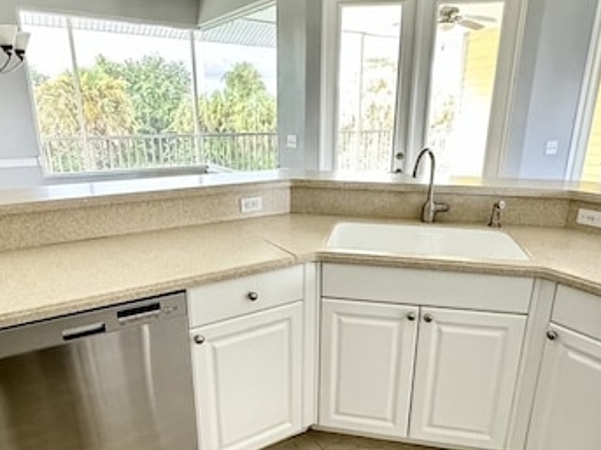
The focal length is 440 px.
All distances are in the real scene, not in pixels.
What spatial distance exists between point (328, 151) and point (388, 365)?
2.36 metres

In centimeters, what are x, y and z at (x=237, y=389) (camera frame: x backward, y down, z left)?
(-152, 60, 23)

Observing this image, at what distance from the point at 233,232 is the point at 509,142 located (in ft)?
8.06

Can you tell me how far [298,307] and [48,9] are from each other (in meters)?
4.90

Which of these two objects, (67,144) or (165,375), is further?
(67,144)

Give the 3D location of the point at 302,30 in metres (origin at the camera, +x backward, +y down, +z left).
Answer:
(-3.54, -1.51, -0.01)

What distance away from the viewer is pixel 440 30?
3362 millimetres

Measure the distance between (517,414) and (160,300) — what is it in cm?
137

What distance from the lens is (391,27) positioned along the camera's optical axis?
3463 millimetres

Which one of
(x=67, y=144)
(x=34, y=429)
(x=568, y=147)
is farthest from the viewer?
(x=67, y=144)

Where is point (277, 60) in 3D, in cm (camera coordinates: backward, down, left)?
(-392, -142, 20)

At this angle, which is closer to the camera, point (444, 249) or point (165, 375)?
point (165, 375)

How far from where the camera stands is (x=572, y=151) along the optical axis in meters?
3.58

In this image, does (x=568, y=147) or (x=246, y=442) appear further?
(x=568, y=147)

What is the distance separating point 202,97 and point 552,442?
5.48 metres

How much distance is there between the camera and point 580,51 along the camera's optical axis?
3.34m

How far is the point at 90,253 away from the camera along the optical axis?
1549mm

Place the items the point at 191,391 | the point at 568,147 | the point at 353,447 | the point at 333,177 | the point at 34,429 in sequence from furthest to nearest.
the point at 568,147
the point at 333,177
the point at 353,447
the point at 191,391
the point at 34,429

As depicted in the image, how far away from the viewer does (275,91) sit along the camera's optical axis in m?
4.12

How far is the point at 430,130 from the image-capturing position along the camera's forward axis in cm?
358

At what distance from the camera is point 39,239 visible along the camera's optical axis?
5.30 feet

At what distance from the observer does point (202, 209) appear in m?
1.93

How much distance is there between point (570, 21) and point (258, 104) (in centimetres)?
323
